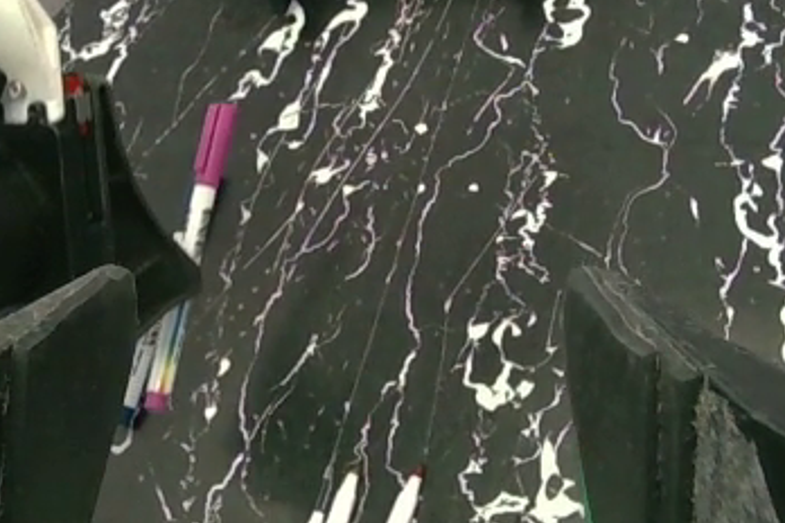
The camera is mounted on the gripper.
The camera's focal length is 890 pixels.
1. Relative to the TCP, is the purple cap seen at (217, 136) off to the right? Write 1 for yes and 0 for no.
0
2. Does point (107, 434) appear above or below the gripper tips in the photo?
below
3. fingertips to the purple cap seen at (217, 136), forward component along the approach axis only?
246 mm
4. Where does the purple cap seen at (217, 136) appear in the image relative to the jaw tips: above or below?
above
